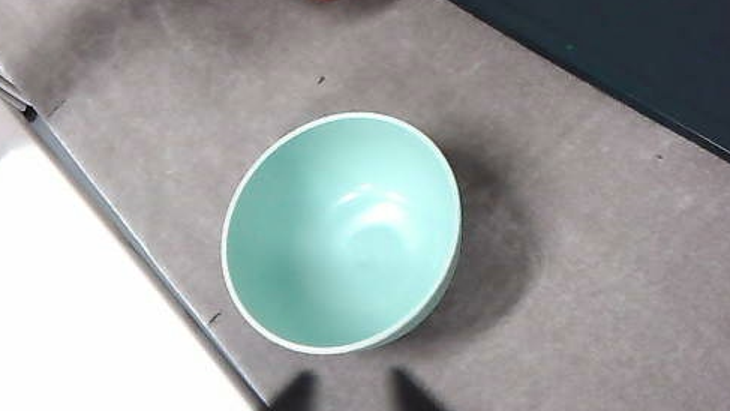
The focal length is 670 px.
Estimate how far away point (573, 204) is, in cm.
33.3
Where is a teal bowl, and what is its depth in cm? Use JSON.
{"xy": [342, 237], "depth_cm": 36.5}
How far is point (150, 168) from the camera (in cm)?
44.1
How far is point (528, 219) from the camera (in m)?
0.339
